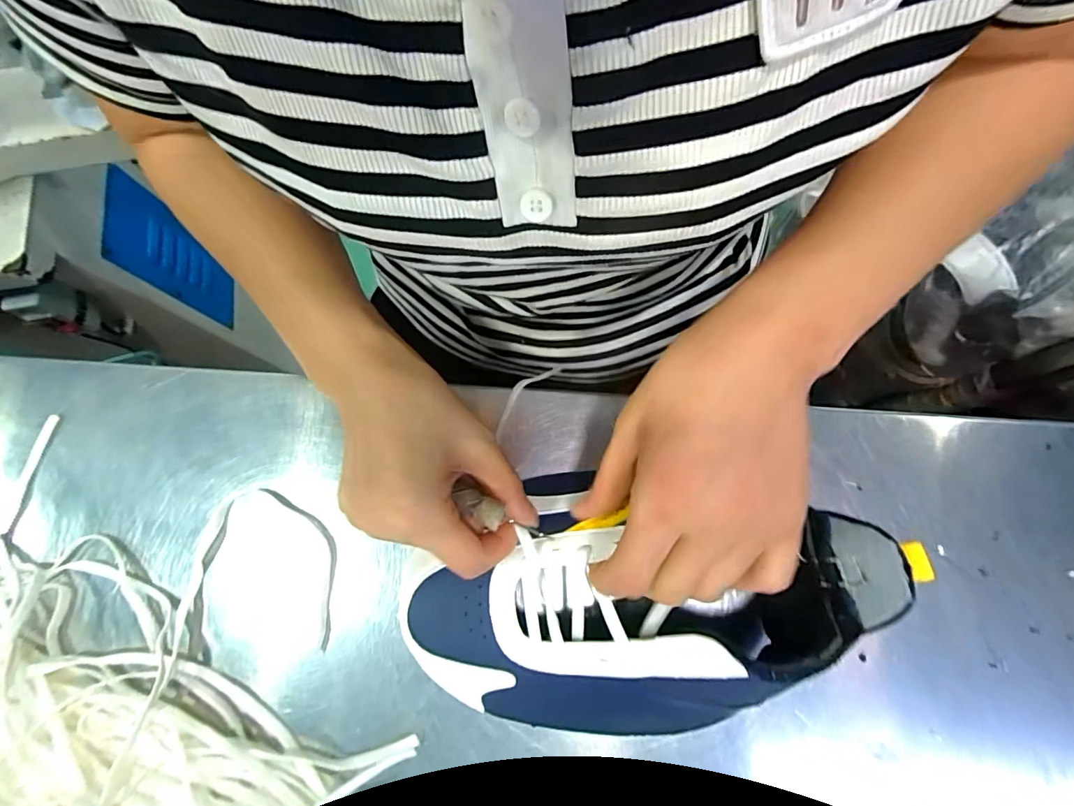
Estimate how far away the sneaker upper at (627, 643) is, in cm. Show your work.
Edges: (415, 572), (855, 643)
True span ≈ 25.1 cm
Span in pixels = √((855 - 415)² + (643 - 572)²) = 446 px
Focal length ≈ 480 px
Distance = focal length · true span / span in pixels = 480 · 25.1 / 446 = 27.0 cm
